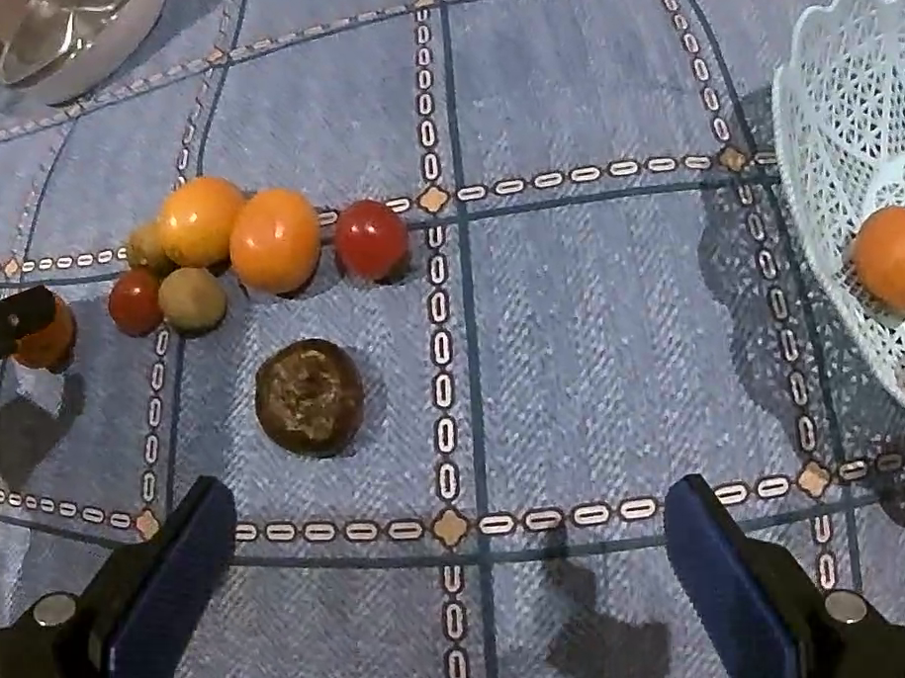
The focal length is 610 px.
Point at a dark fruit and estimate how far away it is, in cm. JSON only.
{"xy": [311, 398], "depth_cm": 20.5}
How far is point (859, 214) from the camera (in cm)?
20.1
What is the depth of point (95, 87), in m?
0.351
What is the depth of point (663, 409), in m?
0.196
